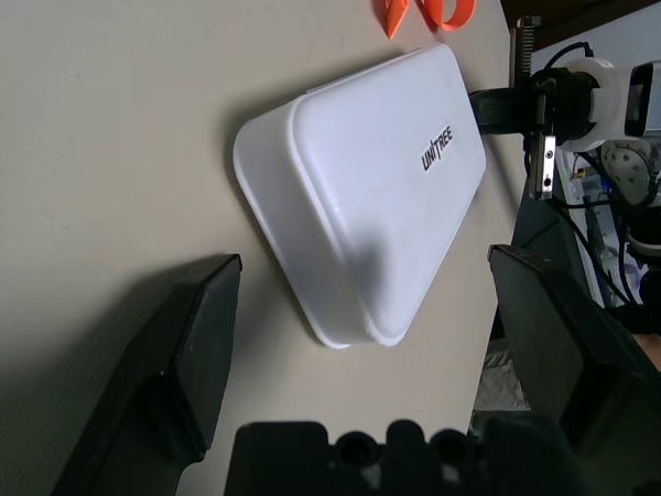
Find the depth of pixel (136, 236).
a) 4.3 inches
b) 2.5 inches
a) 4.3 inches
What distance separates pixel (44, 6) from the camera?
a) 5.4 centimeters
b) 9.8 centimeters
b) 9.8 centimeters
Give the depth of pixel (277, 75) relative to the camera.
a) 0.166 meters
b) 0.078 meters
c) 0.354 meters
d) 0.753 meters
a) 0.166 meters
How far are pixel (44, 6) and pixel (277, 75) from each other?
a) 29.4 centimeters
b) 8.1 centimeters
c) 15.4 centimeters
b) 8.1 centimeters
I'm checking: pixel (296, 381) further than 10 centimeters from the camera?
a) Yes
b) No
a) Yes
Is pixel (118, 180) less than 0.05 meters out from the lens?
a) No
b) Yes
a) No
